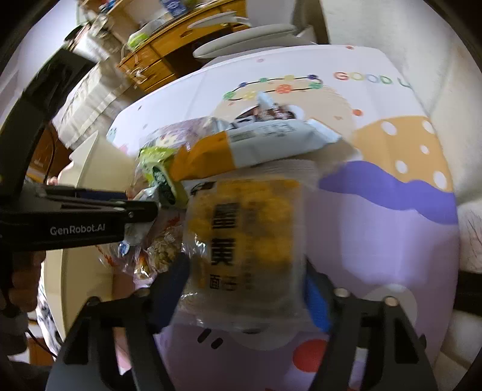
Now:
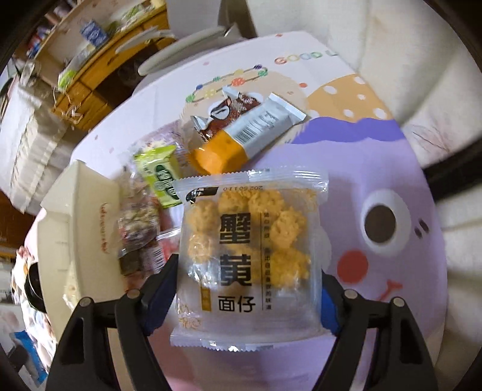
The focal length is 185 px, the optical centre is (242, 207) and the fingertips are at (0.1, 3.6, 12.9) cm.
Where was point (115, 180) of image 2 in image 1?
[133, 159]
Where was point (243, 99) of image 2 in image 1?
[278, 111]
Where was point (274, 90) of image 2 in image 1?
[319, 110]
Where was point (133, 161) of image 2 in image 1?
[141, 152]
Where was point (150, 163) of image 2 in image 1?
[149, 162]
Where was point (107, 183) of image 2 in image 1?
[124, 160]
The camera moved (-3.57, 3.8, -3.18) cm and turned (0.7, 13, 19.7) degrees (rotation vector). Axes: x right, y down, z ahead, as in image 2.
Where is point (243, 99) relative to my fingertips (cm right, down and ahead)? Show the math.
Same point in image 1: (278, 111)
Lens distortion: significant, but it mostly cancels in the depth
With the camera's turn undone = (278, 111) rotated by (-0.7, -13, -19.7) degrees = (203, 114)
Parallax in x = 203 - 243 = -40 px
Pixels from centre = 203 - 242 = -39 px
Depth = (focal length × move right - pixels from centre × move ahead) / parallax = (185 × (-3.57) - (-39) × (-3.18)) / (-40) = (-660.45 - 124.02) / (-40) = -784.47 / (-40) = 19.6 cm
Right of the camera ≈ 0.2 cm
Down from the camera ≈ -13.1 cm
Offset = (right, down, depth) - fingertips = (0.2, -13.1, 19.6) - (0.1, 3.6, 12.9) = (0.1, -16.7, 6.7) cm
Would closing now pinch that exact spot? no
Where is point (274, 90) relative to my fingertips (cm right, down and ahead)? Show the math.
Same point in image 1: (319, 110)
Lens distortion: significant, but it mostly cancels in the depth
With the camera's turn undone = (319, 110) rotated by (-0.7, -13, -19.7) degrees = (240, 105)
Parallax in x = 240 - 274 = -34 px
Pixels from centre = 240 - 242 = -2 px
Depth = (focal length × move right - pixels from centre × move ahead) / parallax = (185 × (-3.57) - (-2) × (-3.18)) / (-34) = (-660.45 - 6.36) / (-34) = -666.81 / (-34) = 19.6 cm
Right of the camera ≈ 4.0 cm
Down from the camera ≈ -14.6 cm
Offset = (right, down, depth) - fingertips = (4.0, -14.6, 19.6) - (0.1, 3.6, 12.9) = (3.9, -18.2, 6.7) cm
Would closing now pinch that exact spot? no
